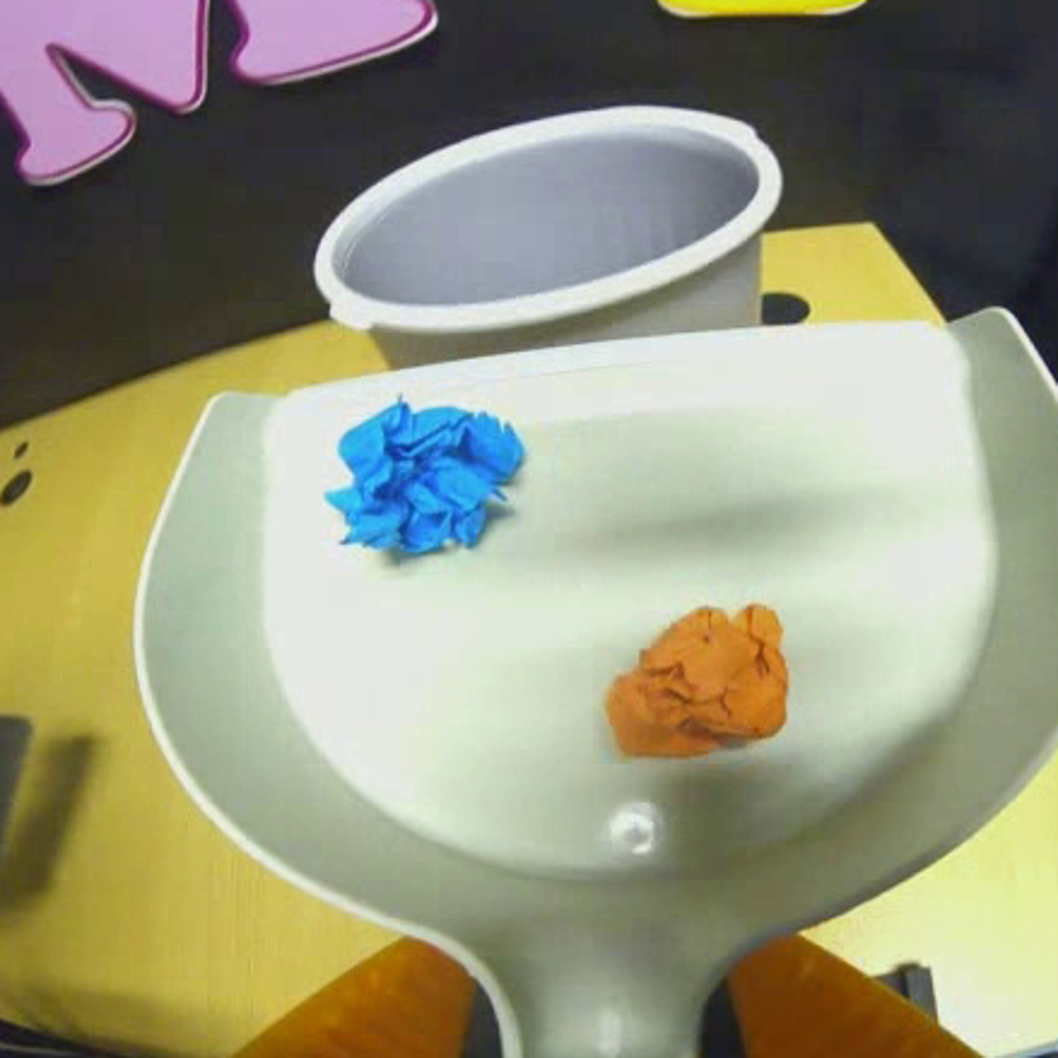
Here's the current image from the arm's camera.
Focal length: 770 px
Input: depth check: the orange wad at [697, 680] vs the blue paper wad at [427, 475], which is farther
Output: blue paper wad
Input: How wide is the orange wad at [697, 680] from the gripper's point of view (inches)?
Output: 1.5
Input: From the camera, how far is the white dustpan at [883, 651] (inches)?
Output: 6.1
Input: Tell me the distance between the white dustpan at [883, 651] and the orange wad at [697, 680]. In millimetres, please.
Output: 41
